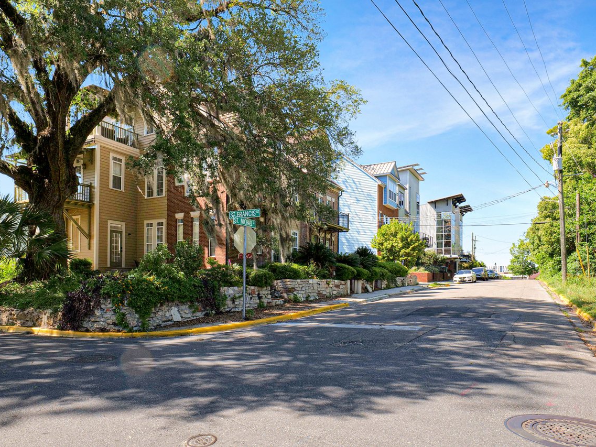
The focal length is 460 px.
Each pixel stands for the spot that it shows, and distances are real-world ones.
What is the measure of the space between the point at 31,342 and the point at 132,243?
1648 centimetres

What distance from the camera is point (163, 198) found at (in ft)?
83.1

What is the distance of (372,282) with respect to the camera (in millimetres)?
27081

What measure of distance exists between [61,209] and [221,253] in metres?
8.85

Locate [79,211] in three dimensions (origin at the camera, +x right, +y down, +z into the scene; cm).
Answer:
(-1166, -62, 2439)

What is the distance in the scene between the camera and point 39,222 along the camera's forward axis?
44.2 feet

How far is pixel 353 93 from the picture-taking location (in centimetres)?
1737

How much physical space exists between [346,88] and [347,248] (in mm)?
29290

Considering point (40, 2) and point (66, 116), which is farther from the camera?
point (66, 116)

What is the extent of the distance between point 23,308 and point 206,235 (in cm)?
1185

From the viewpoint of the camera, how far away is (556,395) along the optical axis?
17.5 feet

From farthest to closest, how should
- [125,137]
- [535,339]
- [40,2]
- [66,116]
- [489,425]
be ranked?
[125,137]
[66,116]
[40,2]
[535,339]
[489,425]

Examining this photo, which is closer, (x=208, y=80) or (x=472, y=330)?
(x=472, y=330)

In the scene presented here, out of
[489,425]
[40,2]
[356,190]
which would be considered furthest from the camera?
[356,190]

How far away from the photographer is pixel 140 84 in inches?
493

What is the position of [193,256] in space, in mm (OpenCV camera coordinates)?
(-3802, 1204, 16620)

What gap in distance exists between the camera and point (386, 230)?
3770cm

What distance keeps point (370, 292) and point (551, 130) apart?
79.1 feet

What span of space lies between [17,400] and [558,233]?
1587 inches

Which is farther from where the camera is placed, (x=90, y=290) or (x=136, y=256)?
(x=136, y=256)

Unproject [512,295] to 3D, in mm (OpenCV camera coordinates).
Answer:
(10784, 3613, 22891)

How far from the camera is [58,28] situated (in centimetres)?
1117

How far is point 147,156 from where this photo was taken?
1399 centimetres
